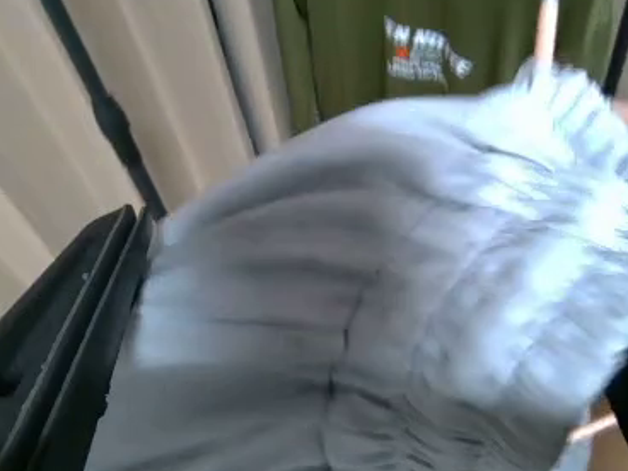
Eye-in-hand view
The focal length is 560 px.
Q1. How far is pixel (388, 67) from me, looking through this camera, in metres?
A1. 0.758 m

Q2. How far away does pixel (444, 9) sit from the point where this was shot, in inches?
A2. 26.2 in

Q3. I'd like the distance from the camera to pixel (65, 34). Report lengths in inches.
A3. 23.0 in

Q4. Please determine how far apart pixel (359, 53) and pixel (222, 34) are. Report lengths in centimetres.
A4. 19.7 cm

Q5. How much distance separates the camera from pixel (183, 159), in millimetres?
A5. 1010 mm

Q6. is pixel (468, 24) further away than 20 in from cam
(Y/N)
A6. Y

